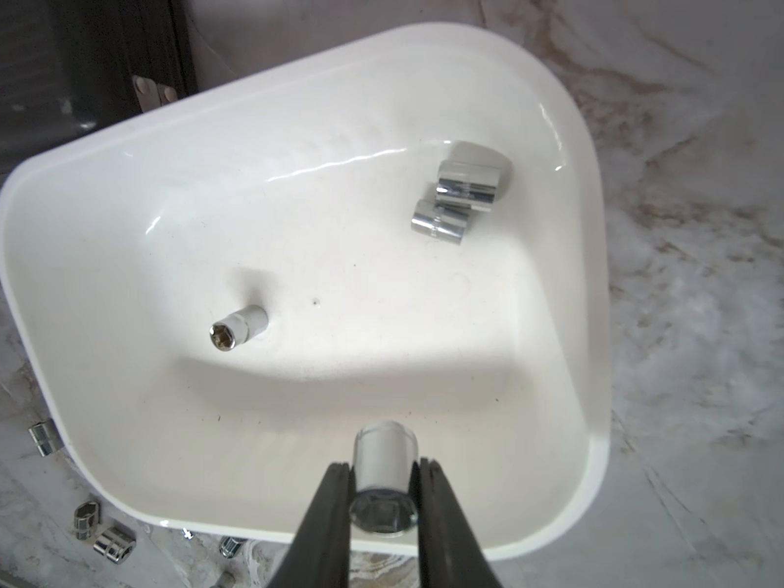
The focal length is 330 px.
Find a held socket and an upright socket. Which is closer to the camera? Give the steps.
Held socket: pixel (383, 452), depth ≈ 9.0 cm
Upright socket: pixel (236, 329), depth ≈ 17.0 cm
Compare the depths: 9.0 < 17.0
Answer: held socket
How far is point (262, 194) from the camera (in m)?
0.175
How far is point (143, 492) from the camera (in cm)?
17.0
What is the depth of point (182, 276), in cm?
20.2
